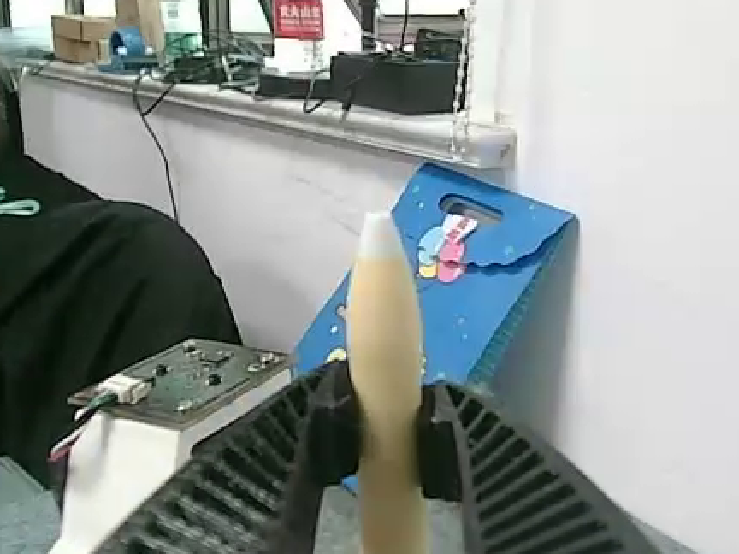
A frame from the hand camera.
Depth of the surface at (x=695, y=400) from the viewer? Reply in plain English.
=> 0.521 m, roughly.
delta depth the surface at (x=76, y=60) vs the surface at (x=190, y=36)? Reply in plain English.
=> Roughly 0.295 m farther from the camera.
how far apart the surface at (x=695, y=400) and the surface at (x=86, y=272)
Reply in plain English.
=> The distance is about 0.792 m.
